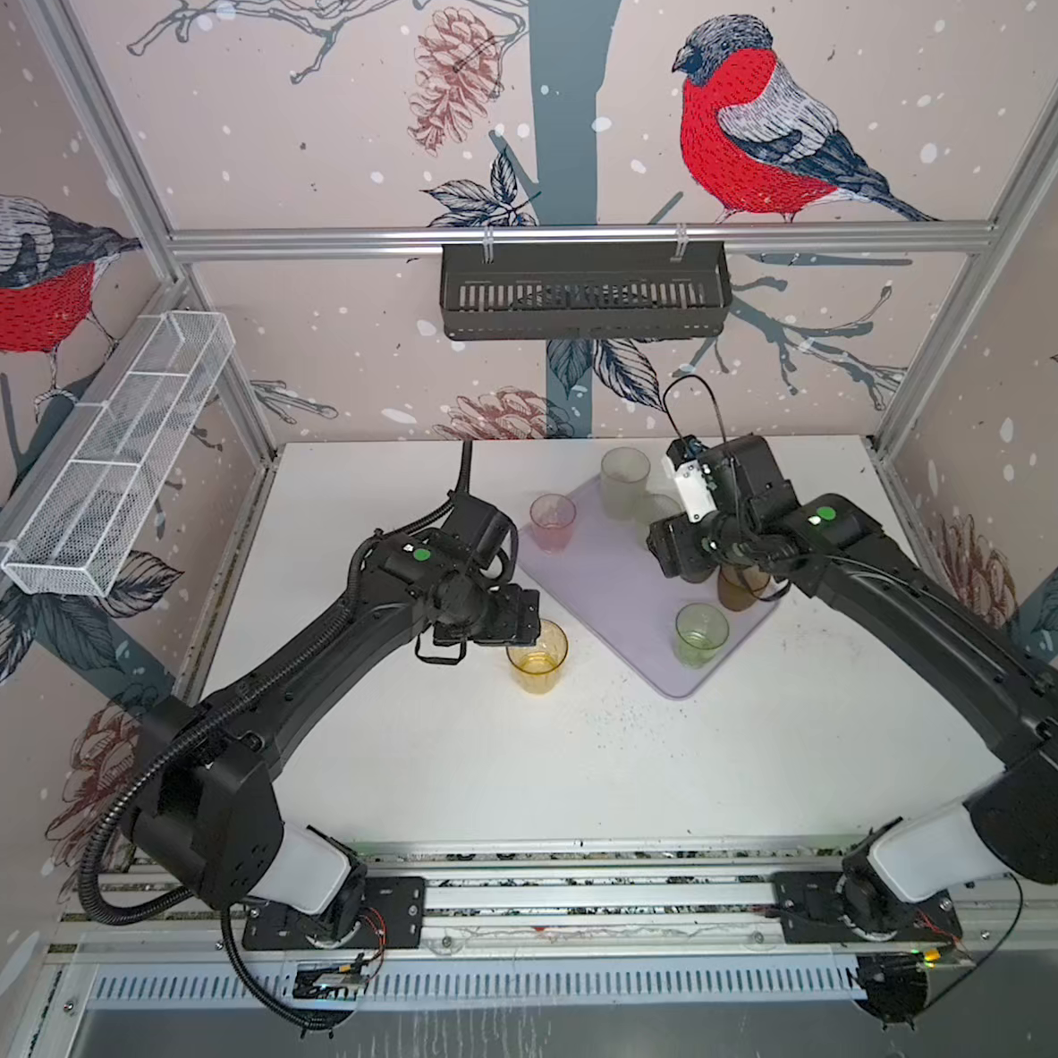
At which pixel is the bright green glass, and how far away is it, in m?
(701, 631), 0.958 m
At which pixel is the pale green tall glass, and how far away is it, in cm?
(622, 467), 105.8 cm
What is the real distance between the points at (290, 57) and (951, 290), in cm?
99.7
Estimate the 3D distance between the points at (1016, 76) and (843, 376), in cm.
46.8
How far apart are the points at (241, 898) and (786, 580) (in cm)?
47.9
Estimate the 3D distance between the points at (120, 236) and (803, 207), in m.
0.950
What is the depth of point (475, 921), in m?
0.745
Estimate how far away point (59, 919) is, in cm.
74.9
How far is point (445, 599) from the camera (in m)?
0.587
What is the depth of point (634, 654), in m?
0.950
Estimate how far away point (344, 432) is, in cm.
124.7
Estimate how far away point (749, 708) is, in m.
0.903
